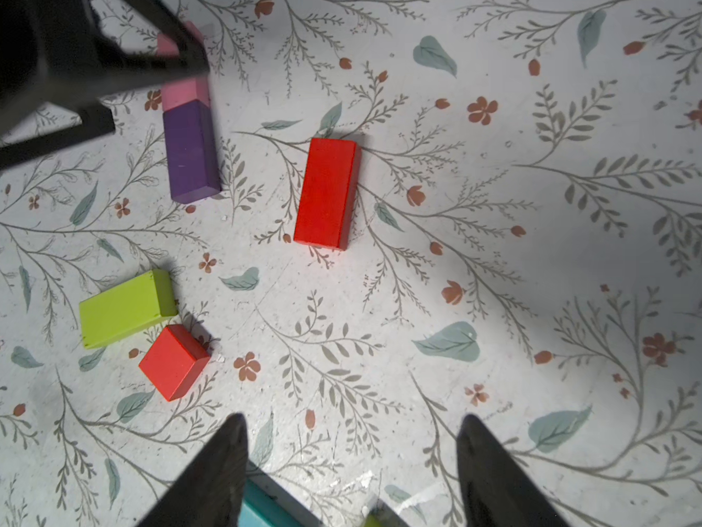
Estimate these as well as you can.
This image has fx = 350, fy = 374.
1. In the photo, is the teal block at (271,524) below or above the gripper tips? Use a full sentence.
In the photo, the teal block at (271,524) is below the gripper tips.
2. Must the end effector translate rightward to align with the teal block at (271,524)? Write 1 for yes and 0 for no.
0
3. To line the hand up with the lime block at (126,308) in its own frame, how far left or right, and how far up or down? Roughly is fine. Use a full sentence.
The alignment correction needed for the lime block at (126,308) in the gripper's frame is 15 cm to the left and 5 cm down.
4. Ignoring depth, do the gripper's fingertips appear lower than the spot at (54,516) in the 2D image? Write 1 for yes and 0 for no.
0.
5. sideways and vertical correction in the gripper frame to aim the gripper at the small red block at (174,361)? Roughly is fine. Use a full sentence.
The sideways and vertical offset from the gripper's axis to the small red block at (174,361) is 11 cm to the left and 7 cm down.
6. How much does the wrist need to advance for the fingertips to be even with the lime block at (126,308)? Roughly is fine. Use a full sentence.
Counting only the direction the gripper points, the lime block at (126,308) is ahead of the jaw tips by 12 cm.
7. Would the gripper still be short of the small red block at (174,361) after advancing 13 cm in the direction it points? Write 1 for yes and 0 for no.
0
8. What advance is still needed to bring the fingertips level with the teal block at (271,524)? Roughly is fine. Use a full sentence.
The approach-axis offset between the TCP and the teal block at (271,524) is 4 cm.
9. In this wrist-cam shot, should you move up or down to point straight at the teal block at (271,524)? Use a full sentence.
To face the teal block at (271,524) head-on, the arm should shift in its camera frame down.
